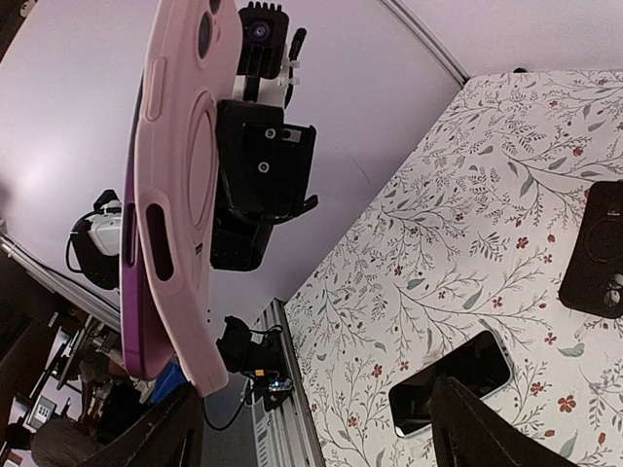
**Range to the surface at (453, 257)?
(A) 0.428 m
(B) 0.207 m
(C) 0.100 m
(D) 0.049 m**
(A) 0.428 m

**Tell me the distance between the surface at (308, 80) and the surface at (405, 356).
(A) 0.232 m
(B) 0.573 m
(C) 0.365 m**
(B) 0.573 m

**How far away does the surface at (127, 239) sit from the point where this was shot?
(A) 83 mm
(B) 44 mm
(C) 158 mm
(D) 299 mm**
(A) 83 mm

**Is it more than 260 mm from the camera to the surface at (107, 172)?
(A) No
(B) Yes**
(B) Yes

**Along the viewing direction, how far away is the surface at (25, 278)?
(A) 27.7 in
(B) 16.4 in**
(A) 27.7 in

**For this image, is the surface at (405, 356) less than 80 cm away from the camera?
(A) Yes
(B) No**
(A) Yes

